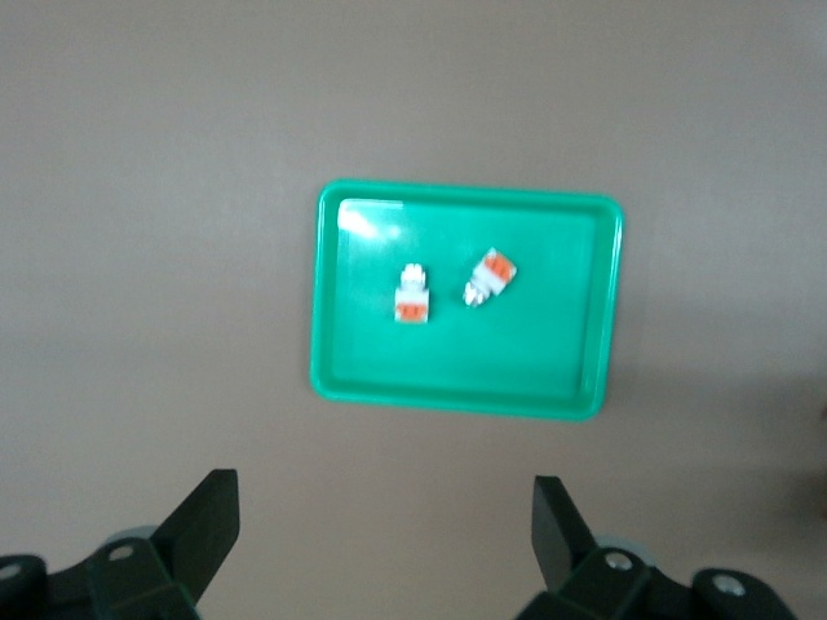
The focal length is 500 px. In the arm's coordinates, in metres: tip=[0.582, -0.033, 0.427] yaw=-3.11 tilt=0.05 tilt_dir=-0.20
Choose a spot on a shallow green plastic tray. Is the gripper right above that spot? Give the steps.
Shallow green plastic tray: pixel (526, 354)
Going straight down, the gripper lands at: (428, 340)
Gap right in the picture ≈ 0.115 m
Gap up in the picture ≈ -0.018 m
Picture right, in the arm's axes = (cos(yaw), sin(yaw)) = (cos(-3.11), sin(-3.11)) = (-1.000, -0.032)
Picture up, in the arm's axes = (-sin(yaw), cos(yaw)) = (0.032, -1.000)
Move = gap right * picture right + gap up * picture up = 0.115 * (-1.000, -0.032) + (-0.018) * (0.032, -1.000) = (-0.116, 0.014) m
Goal = tip + move = (0.582, -0.033) + (-0.116, 0.014) = (0.466, -0.019) m
Distance to move = sqrt((-0.116)^2 + 0.014^2) = 0.117 m
Lined up (within 0.02 m)? 0.117 >= 0.02, so no
